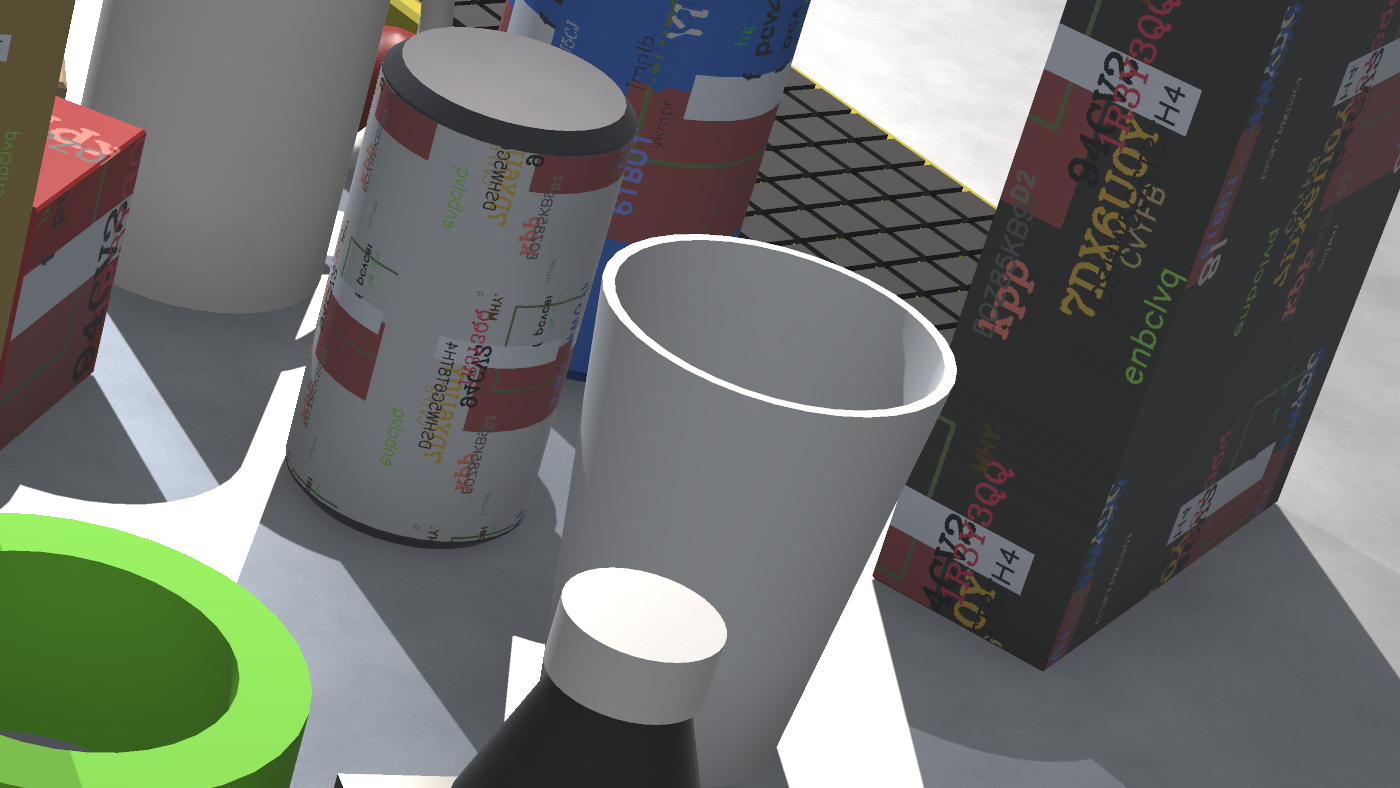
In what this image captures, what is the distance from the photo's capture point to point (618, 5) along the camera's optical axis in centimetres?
100.9

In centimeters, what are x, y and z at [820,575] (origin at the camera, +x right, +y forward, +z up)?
(2.8, 86.3, -4.2)

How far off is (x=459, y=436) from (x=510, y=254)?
0.173 ft

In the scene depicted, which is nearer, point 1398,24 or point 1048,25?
point 1398,24

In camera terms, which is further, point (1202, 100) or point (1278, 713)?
point (1278, 713)

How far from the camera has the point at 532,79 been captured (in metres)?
0.930

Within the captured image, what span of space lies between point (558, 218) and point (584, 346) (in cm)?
14.1

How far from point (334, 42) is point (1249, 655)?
305mm

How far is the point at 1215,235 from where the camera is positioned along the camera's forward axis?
0.938m

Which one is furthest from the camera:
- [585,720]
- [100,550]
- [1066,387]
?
[1066,387]

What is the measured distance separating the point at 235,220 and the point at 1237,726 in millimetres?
308

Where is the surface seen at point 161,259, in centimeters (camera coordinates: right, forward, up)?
(-15.0, 103.3, 3.8)

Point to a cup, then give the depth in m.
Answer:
[747,458], 0.837 m

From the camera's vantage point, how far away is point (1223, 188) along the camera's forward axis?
0.925 metres

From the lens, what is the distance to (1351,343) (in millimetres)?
1244

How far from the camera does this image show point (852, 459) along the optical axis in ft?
2.763

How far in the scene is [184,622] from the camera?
815 mm

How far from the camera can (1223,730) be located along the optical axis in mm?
987
